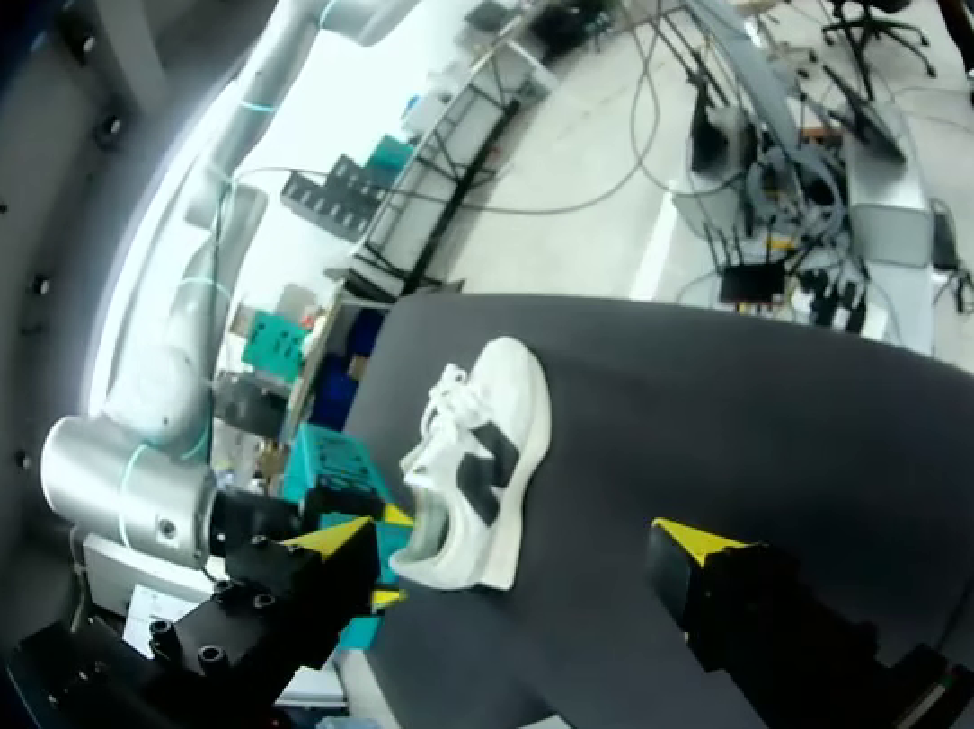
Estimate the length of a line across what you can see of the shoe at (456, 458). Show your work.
Real size: about 12.1 cm
Endpoints: (416, 448), (531, 478)
Size in the image = sqrt((531 - 416)^2 + (478 - 448)^2) = 119 px
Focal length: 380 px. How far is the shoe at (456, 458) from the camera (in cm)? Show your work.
Depth = focal length * real size / size in the image = 380 * 12.1 / 119 = 38.6 cm
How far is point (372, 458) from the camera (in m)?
0.763
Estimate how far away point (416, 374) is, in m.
0.731
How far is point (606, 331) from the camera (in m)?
0.391
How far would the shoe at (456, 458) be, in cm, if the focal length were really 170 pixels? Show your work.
Depth = focal length * real size / size in the image = 170 * 12.1 / 119 = 17.3 cm
